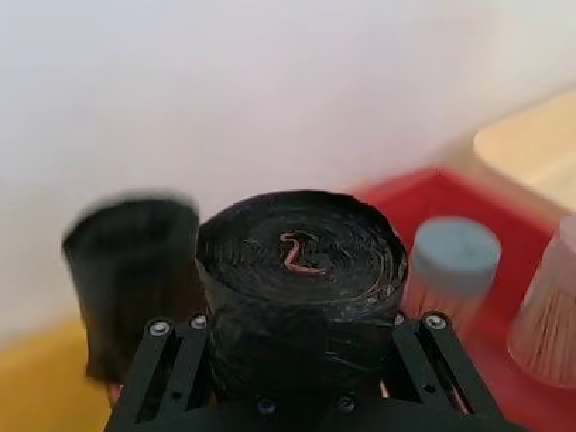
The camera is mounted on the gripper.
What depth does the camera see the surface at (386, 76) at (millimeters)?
~379 mm
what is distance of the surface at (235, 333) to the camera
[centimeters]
~12.0 cm
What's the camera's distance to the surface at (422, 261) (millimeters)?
~326 mm
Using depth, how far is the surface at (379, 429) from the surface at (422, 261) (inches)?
~8.8 in
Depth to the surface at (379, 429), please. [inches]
~4.3 in
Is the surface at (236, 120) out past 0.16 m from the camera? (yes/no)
yes
